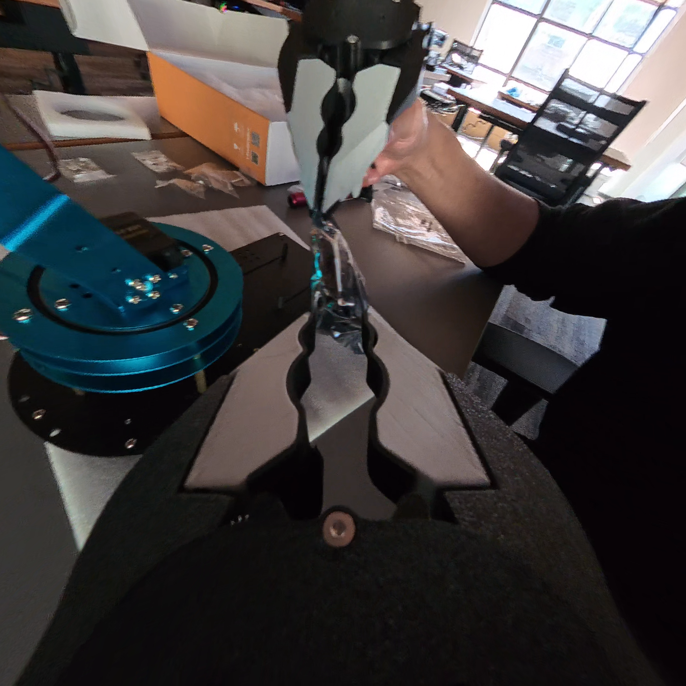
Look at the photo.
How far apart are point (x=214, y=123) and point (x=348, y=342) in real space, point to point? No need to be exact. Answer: Roughly 49 centimeters
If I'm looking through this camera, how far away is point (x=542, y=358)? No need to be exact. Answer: Roughly 42 centimeters
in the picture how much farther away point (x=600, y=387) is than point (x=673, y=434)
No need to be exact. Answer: Roughly 8 centimeters
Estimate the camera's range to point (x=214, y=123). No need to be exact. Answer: Roughly 45 centimeters
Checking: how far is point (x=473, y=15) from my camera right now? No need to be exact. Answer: Roughly 446 centimeters
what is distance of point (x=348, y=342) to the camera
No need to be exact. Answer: Roughly 16 centimeters
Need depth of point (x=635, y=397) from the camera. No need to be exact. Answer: Roughly 25 centimeters
